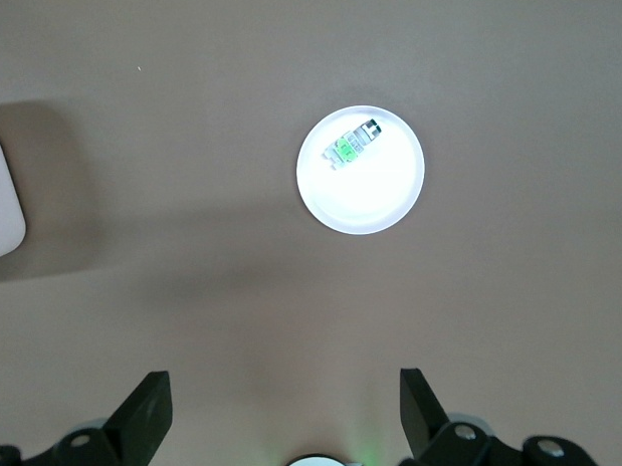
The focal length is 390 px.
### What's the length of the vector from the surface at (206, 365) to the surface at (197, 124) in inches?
15.2 inches

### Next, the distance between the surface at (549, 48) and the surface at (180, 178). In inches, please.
21.8 inches

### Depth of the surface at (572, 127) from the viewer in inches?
22.1 inches

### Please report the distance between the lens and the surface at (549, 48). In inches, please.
21.2 inches

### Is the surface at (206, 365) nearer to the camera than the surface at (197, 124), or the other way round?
the surface at (197, 124)

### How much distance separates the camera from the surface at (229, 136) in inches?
22.1 inches

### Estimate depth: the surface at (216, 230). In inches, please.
23.4 inches

